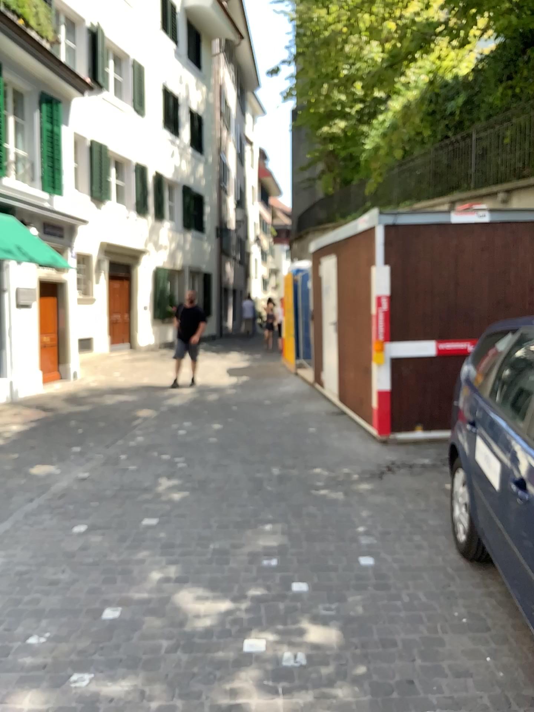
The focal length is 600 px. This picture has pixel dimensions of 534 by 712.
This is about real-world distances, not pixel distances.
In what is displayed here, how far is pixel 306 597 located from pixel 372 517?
1.22m

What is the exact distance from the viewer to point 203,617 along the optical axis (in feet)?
9.91

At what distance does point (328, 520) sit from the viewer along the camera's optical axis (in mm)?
4258

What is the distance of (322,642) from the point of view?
2.77 m

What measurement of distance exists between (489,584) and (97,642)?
204cm

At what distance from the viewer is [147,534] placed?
4086 millimetres

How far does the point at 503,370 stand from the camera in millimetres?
3152

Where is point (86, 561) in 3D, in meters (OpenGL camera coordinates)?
(-1.12, -1.28, -3.70)

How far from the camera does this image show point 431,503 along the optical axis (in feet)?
14.6

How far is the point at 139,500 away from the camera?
4730mm

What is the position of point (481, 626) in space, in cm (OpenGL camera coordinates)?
(101, -129, -286)

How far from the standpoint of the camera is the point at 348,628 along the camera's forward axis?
113 inches

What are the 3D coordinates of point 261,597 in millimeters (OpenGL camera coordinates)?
(-35, -1294, -3197)

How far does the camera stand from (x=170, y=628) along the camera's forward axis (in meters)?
2.93
